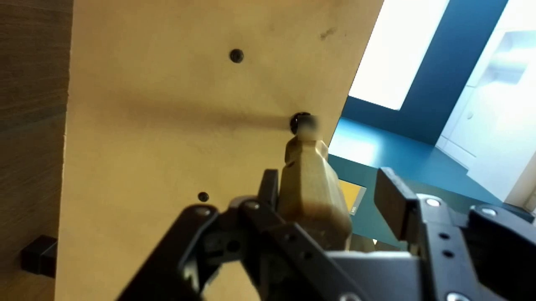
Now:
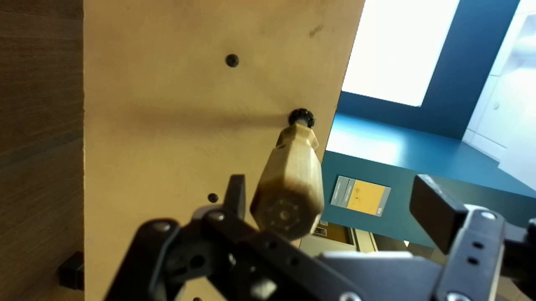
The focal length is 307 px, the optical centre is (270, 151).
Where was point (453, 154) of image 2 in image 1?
[426, 159]
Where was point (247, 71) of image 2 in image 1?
[252, 68]
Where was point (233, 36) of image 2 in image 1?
[239, 31]
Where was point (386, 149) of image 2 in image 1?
[364, 150]
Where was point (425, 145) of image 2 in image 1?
[401, 148]
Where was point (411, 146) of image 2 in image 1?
[387, 148]
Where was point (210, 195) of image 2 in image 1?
[200, 194]
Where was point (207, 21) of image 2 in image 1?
[213, 11]
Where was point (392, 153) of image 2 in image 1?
[369, 154]
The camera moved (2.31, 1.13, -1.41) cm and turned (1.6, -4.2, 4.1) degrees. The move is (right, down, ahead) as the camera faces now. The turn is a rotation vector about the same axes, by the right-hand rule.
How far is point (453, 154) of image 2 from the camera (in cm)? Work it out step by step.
Same point in image 1: (426, 159)
Lens distortion: small
Without the rotation = (426, 159) rotated by (-1.6, 4.2, -4.1) degrees = (456, 156)
Shift in x = 456 - 453 = 3 px, too small to triangulate
Estimated depth ≈ 280.2 cm
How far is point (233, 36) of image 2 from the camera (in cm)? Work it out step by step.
Same point in image 1: (239, 31)
Lens distortion: small
Without the rotation = (239, 31) rotated by (-1.6, 4.2, -4.1) degrees = (254, 43)
Shift in x = 254 - 233 = 21 px
Pixels from centre = 254 - 270 = -16 px
Depth = (focal length * move right - pixels from centre * move ahead) / shift = (307 * 2.31 - (-16) * (-1.41)) / 21 = (709.17 - 22.56) / 21 = 686.61 / 21 = 32.7 cm
